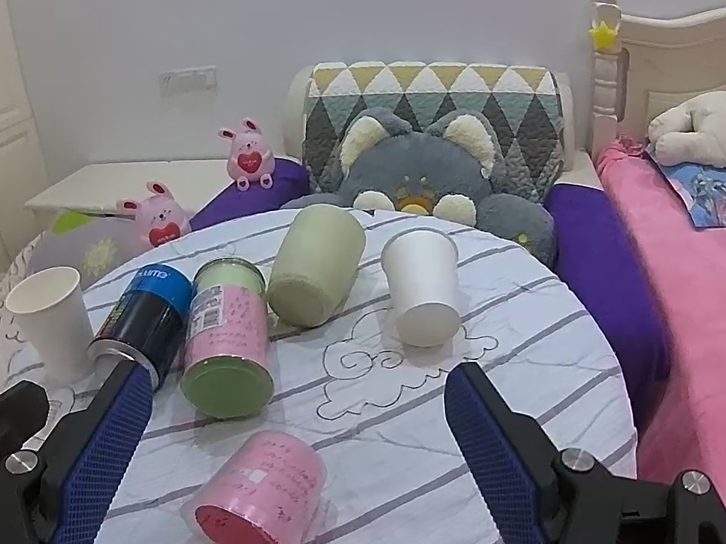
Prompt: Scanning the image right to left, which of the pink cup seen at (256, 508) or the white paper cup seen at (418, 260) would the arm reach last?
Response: the pink cup

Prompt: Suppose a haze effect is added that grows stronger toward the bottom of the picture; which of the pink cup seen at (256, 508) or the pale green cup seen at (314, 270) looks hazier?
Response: the pink cup

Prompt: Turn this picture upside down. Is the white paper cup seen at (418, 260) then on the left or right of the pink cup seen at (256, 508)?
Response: left

